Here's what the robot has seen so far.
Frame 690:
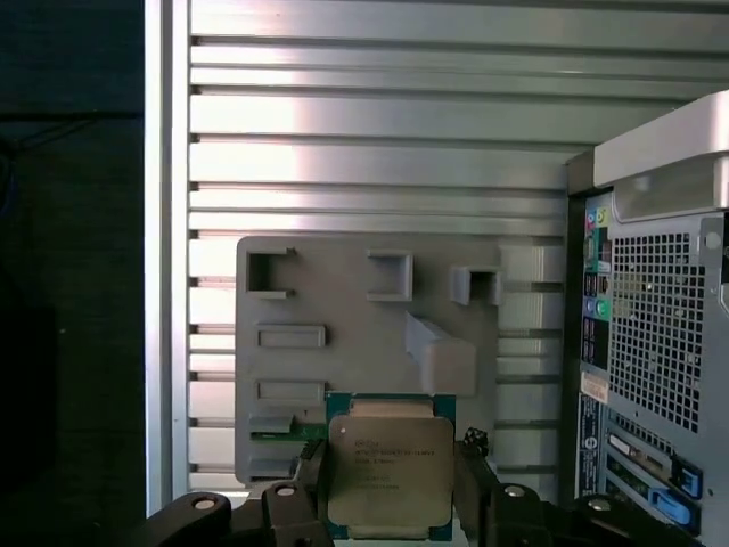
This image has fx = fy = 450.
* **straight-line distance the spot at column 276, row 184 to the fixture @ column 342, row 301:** 11.2 centimeters
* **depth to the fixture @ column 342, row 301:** 37.2 centimeters
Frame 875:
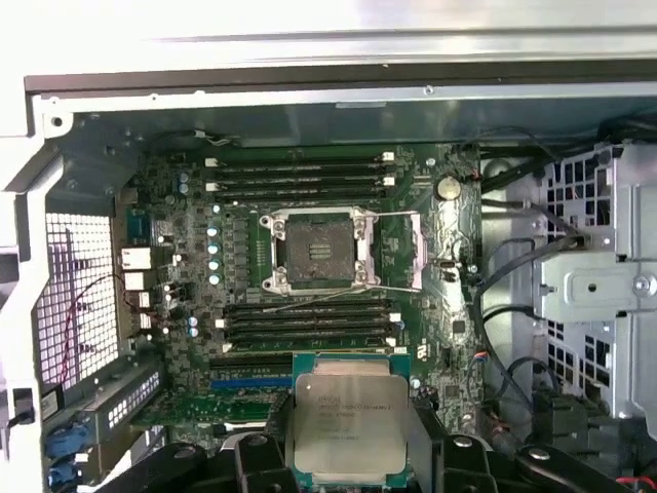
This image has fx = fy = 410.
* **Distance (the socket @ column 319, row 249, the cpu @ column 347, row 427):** 21.4 centimeters
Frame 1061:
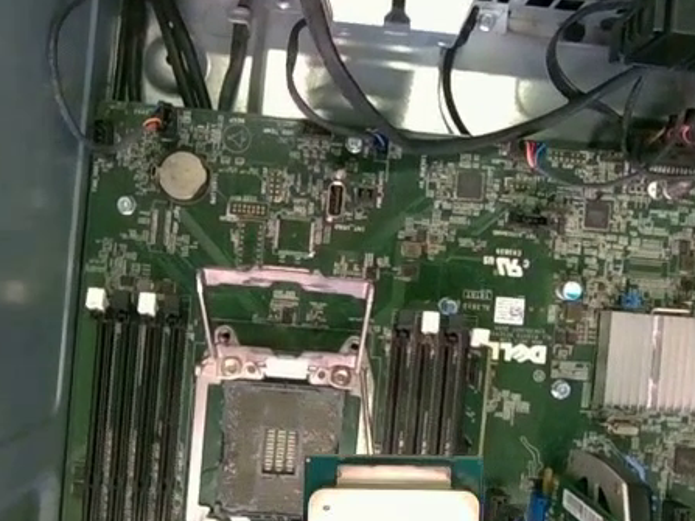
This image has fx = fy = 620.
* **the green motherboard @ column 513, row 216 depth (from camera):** 26.8 centimeters
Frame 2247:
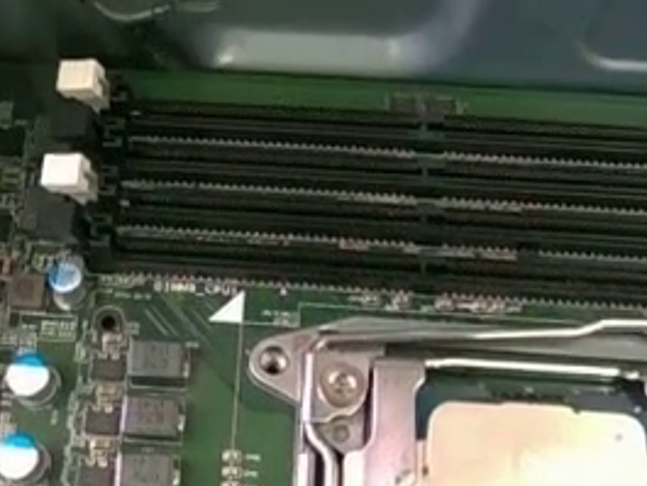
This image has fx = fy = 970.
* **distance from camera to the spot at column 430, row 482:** 17.2 centimeters
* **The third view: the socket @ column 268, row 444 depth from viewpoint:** 26.2 centimeters
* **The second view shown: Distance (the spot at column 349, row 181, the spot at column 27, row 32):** 23.3 centimeters
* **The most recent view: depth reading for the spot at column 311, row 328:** 18.7 centimeters
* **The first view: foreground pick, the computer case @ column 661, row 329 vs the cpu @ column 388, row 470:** the cpu
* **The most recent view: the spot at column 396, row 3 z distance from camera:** 19.2 centimeters
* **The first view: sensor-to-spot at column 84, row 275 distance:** 117.2 centimeters
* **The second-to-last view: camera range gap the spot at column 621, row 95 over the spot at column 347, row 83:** 5.5 centimeters
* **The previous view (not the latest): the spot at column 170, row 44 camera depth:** 27.9 centimeters
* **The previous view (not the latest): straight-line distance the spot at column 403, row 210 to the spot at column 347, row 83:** 7.2 centimeters
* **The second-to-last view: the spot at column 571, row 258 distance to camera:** 27.2 centimeters
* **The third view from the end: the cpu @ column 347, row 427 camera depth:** 15.4 centimeters
